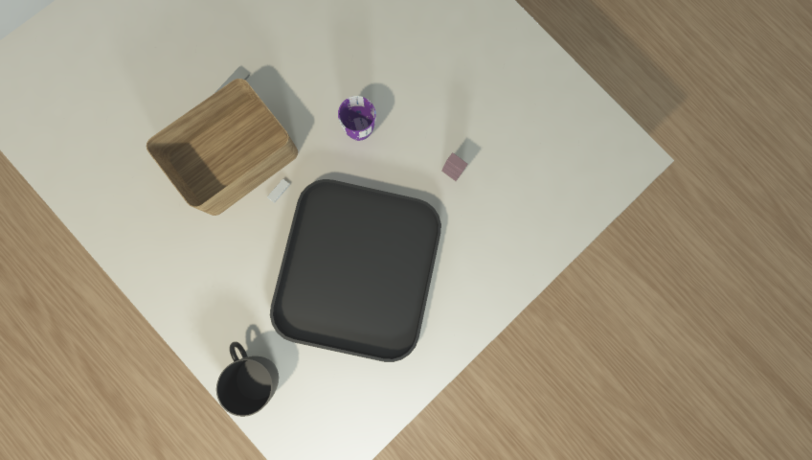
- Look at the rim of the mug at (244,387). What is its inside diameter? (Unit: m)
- 0.09 metres
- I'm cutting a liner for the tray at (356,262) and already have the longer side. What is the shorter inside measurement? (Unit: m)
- 0.28 metres
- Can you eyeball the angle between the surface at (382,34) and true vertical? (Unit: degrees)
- 90°
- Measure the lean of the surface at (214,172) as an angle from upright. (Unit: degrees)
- 90°
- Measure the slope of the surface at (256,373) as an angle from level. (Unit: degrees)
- 0°
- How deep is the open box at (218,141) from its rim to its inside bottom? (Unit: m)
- 0.09 metres
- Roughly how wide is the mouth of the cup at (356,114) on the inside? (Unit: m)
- 0.07 metres
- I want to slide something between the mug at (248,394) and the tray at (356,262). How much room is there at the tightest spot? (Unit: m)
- 0.05 metres
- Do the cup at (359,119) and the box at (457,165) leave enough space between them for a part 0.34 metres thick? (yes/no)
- no
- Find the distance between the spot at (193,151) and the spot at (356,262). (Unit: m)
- 0.41 metres
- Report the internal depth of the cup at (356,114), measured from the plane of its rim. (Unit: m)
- 0.08 metres
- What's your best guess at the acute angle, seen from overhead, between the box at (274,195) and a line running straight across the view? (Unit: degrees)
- 51°
